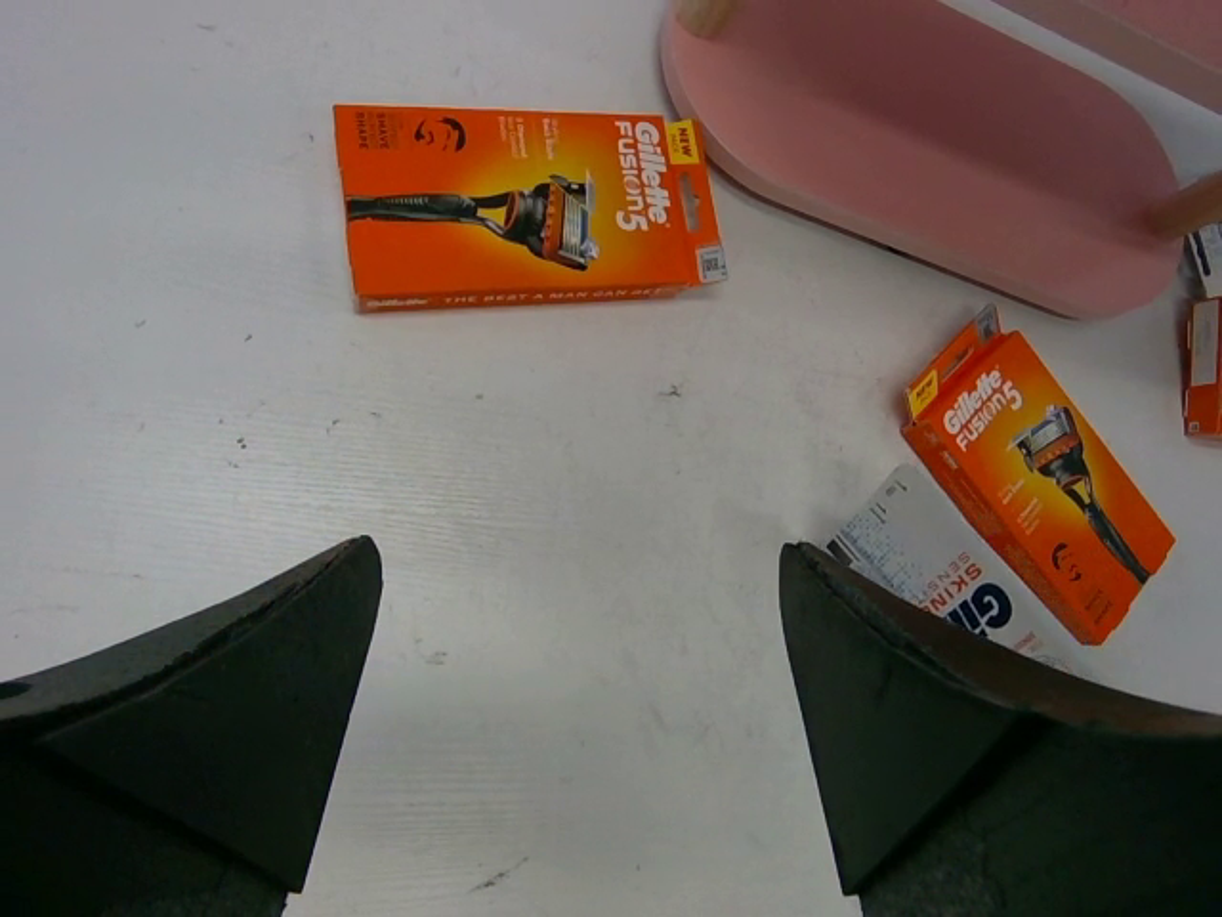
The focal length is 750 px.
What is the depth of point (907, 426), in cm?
45.5
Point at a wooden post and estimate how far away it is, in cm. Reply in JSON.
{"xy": [1194, 209], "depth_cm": 49.1}
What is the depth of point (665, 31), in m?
0.430
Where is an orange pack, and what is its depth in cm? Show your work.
Location: (995, 428)
Endpoints: (940, 356), (1129, 605)
Apparent size = √((1129 - 940)² + (605 - 356)²) = 313 px
Physical size ≈ 19.5 cm
Depth = focal length · physical size / apparent size = 750 · 19.5 / 313 = 46.7 cm
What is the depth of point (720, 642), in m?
0.401
